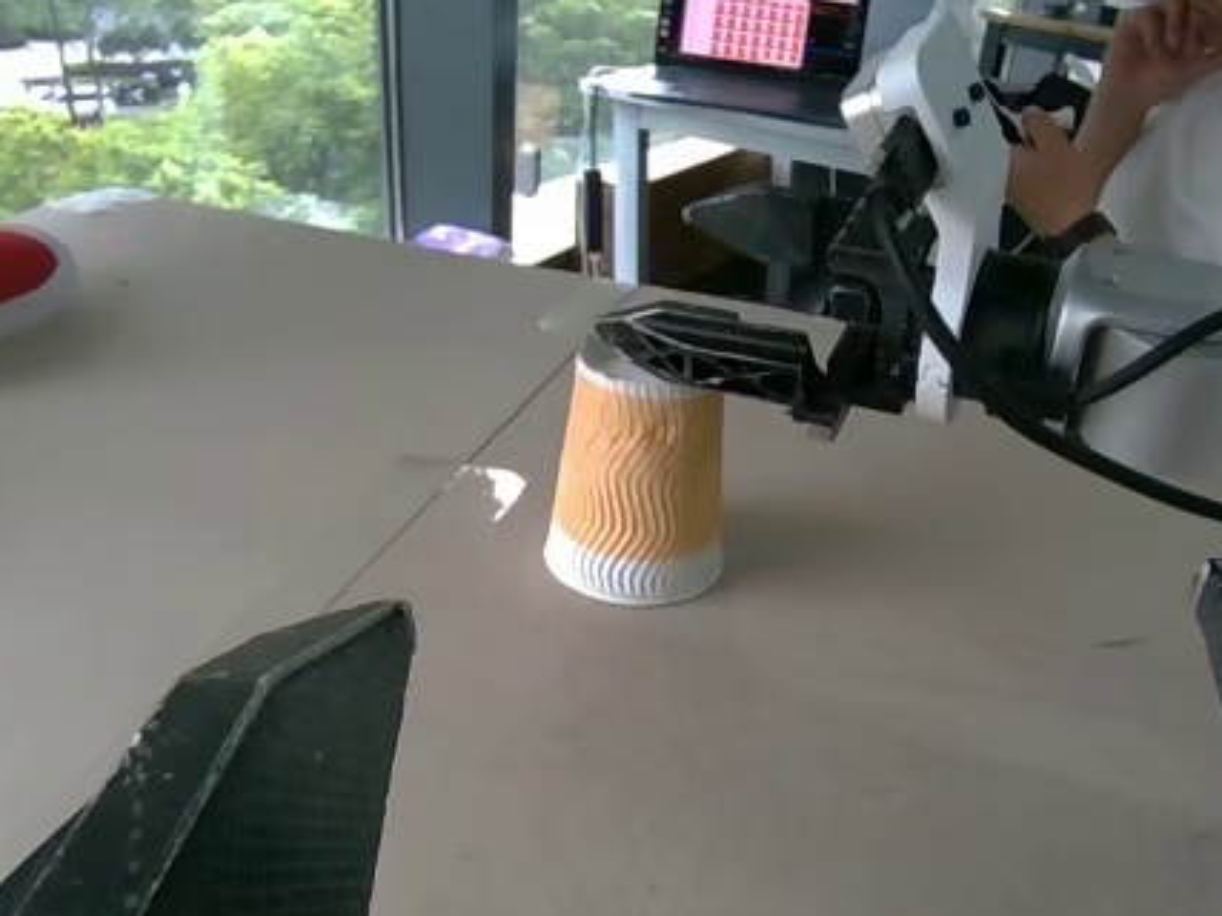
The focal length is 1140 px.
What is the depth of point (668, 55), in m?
1.120
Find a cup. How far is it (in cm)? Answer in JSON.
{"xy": [639, 505], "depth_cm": 40.0}
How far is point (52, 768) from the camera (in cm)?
31.7
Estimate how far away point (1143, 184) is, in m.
0.928
